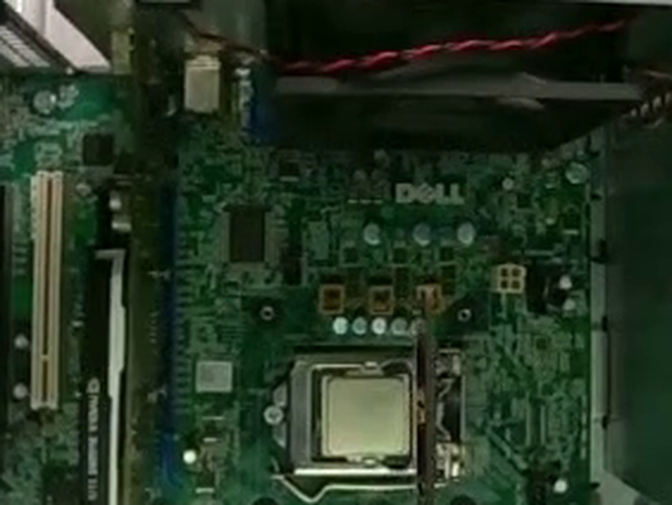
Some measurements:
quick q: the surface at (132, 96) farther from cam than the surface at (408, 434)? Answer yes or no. no
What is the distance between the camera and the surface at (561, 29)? 21.8 centimetres
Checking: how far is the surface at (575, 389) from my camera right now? 36.3 centimetres
